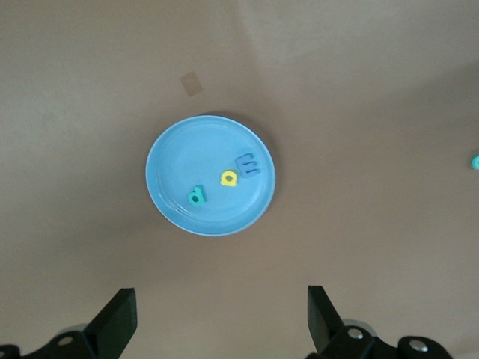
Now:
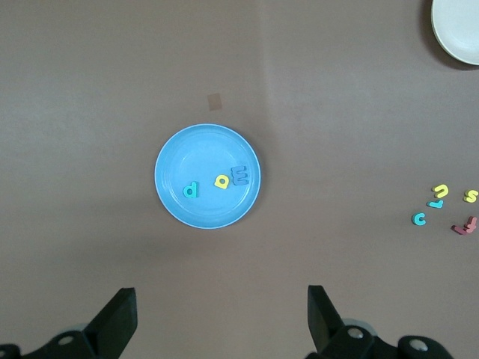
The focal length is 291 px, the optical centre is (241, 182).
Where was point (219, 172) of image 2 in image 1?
[223, 168]
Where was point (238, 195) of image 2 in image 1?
[251, 189]
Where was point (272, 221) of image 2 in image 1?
[297, 205]
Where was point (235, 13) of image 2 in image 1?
out of view
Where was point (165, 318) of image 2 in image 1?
[210, 322]
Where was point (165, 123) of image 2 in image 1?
[140, 127]
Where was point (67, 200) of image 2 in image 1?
[69, 237]
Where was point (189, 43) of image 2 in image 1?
[135, 13]
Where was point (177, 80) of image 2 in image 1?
[137, 69]
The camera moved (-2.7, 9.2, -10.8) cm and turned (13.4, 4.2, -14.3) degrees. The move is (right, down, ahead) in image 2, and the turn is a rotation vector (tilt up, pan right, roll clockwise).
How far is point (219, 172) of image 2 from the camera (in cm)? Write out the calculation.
Same point in image 1: (223, 168)
Lens distortion: small
With the camera's turn undone = (223, 168) rotated by (-13.4, -4.2, 14.3) degrees = (197, 229)
Shift in y = 229 − 172 = 57 px
Pixels from centre = 229 − 182 = 47 px
Depth = (focal length × move down − pixels from centre × move ahead) ÷ shift = (291 × 9.2 − 47 × (-10.8)) ÷ 57 = (2677.2 − (-507.6)) ÷ 57 = 3184.8 ÷ 57 = 55.9 cm
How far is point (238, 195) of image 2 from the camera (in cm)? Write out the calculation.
Same point in image 1: (251, 189)
Lens distortion: small
With the camera's turn undone = (251, 189) rotated by (-13.4, -4.2, 14.3) degrees = (219, 258)
Shift in y = 258 − 195 = 63 px
Pixels from centre = 258 − 182 = 76 px
Depth = (focal length × move down − pixels from centre × move ahead) ÷ shift = (291 × 9.2 − 76 × (-10.8)) ÷ 63 = (2677.2 − (-820.8)) ÷ 63 = 3498 ÷ 63 = 55.5 cm
